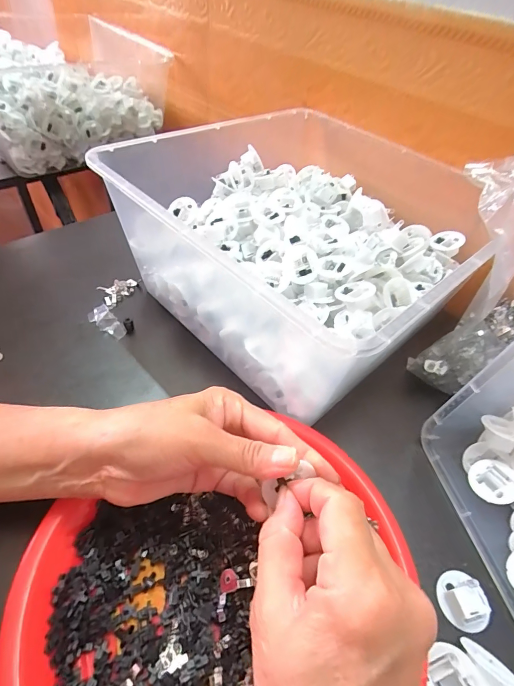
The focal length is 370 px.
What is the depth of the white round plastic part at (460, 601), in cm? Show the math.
Opposite edges: (447, 570), (478, 633)
Real span: about 4.5 cm
Apparent span = sqrt((478 - 447)^2 + (633 - 570)^2) = 70 px
Distance from the camera = focal length * real span / apparent span = 370 * 4.5 / 70 = 23.8 cm
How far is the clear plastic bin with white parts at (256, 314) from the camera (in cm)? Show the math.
Opposite edges: (94, 149), (344, 397)
Real span: about 37.1 cm
Apparent span = sqrt((344 - 94)^2 + (397 - 149)^2) = 352 px
Distance from the camera = focal length * real span / apparent span = 370 * 37.1 / 352 = 39.0 cm
